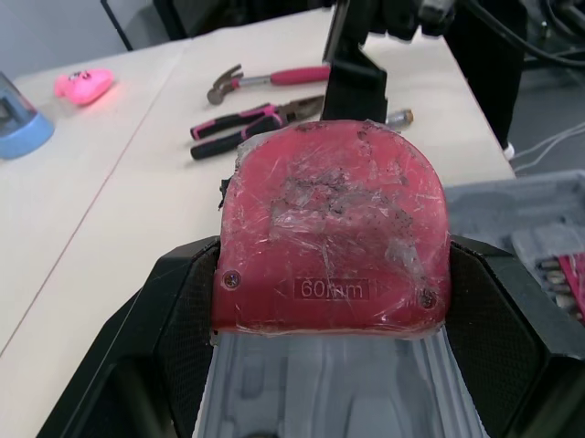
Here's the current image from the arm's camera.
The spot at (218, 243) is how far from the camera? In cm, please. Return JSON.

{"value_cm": 9.7}

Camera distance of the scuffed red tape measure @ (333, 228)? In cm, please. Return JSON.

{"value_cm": 8.7}

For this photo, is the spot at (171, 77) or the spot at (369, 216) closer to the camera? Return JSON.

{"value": "spot at (369, 216)"}

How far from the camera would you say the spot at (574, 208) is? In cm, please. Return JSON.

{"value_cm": 22.6}

